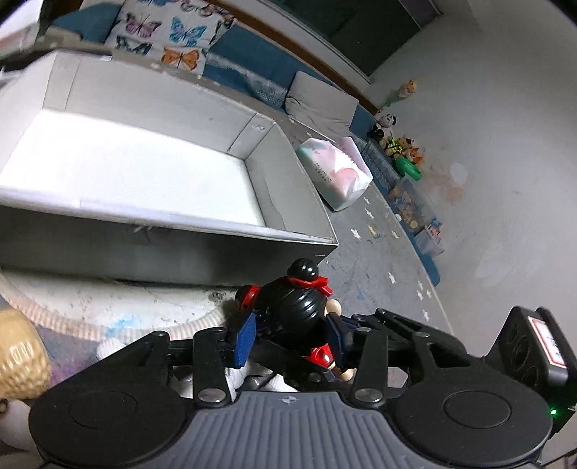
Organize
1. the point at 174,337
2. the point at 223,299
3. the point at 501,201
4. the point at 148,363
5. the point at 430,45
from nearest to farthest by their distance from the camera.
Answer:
the point at 148,363, the point at 174,337, the point at 223,299, the point at 501,201, the point at 430,45

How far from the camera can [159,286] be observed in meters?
0.174

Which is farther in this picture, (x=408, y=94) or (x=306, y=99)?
(x=408, y=94)

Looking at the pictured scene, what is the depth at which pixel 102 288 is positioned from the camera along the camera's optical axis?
5.61 inches

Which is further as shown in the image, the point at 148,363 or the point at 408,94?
the point at 408,94

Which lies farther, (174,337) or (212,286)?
(212,286)

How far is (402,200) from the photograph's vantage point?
6.115 feet

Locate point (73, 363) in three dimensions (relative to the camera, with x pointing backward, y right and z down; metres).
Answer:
(-0.105, -0.123, 0.062)

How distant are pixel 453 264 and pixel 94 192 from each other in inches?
85.46

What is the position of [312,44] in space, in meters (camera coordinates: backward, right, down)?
(-1.935, 0.206, -1.950)

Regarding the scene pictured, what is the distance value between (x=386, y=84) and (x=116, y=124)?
117.88 inches

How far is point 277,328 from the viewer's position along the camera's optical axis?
14.9cm

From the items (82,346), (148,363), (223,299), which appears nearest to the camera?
(148,363)

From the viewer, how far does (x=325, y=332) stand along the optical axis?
145 mm

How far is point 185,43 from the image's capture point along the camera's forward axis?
1003 mm

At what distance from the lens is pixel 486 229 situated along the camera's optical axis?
5.302 feet

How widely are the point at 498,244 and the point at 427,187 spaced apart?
0.789 meters

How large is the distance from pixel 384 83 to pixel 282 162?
2.926m

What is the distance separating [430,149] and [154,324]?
8.091 feet

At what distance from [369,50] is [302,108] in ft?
4.952

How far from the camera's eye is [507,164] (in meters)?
1.478

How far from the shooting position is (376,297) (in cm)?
35.9

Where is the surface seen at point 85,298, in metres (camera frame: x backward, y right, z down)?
(-0.131, -0.129, 0.028)
